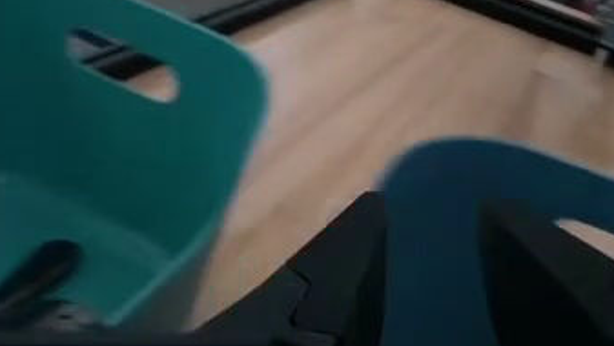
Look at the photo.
farther from viewpoint the spot at pixel (427, 297) vs the spot at pixel (143, 279) ... the spot at pixel (143, 279)
farther from viewpoint the spot at pixel (179, 148) vs the spot at pixel (294, 62) ... the spot at pixel (294, 62)
farther from viewpoint the teal bin at (2, 102) vs the spot at pixel (445, 308) ... the teal bin at (2, 102)
farther from viewpoint the spot at pixel (443, 264) vs the spot at pixel (454, 70) ... the spot at pixel (454, 70)
straight-line distance the teal bin at (2, 102) to the spot at pixel (445, 308) ... 23.2 centimetres
